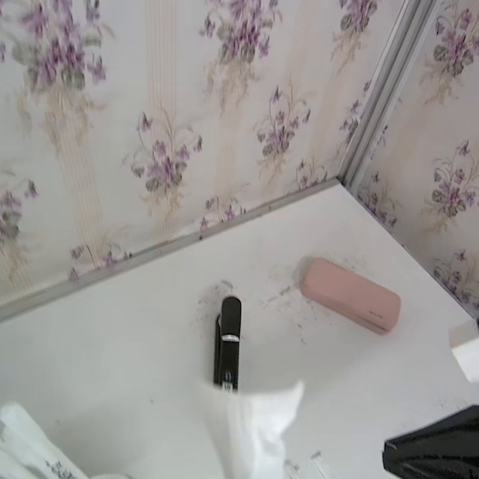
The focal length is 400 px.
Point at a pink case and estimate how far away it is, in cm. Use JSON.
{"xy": [335, 286], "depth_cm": 64.9}
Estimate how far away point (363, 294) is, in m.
0.650
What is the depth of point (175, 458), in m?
0.483
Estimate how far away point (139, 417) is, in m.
0.500
